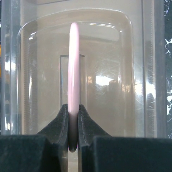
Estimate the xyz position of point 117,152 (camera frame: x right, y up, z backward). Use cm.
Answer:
(0.6, -1.4, -3.2)

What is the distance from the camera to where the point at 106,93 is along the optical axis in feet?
0.66

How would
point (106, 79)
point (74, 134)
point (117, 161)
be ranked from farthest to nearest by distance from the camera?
1. point (106, 79)
2. point (74, 134)
3. point (117, 161)

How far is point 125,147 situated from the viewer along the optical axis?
3.3cm

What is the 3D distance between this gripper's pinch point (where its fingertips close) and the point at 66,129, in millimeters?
62

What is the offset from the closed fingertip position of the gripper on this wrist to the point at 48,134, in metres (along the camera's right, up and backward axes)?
(-0.001, -0.005, 0.072)

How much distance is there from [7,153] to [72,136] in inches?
3.25

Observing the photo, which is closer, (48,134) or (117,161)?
(117,161)

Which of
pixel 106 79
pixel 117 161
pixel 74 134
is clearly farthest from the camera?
pixel 106 79

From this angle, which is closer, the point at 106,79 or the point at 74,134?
the point at 74,134

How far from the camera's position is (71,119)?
11.2cm

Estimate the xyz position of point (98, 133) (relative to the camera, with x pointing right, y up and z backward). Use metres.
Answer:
(0.006, -0.025, -0.082)

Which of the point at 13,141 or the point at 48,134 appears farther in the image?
the point at 48,134

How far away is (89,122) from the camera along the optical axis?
0.321 ft

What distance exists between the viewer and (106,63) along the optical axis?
0.21 metres

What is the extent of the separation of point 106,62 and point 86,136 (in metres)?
0.15

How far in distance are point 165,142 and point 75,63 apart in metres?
0.06

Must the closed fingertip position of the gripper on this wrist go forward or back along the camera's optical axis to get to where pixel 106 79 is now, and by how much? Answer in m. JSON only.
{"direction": "forward", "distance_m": 0.056}

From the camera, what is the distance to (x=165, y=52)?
1.158ft

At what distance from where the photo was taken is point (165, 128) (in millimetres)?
339

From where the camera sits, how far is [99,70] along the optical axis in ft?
0.67

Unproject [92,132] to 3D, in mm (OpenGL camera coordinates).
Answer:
(4, -24, -81)

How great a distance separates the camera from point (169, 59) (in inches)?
13.82
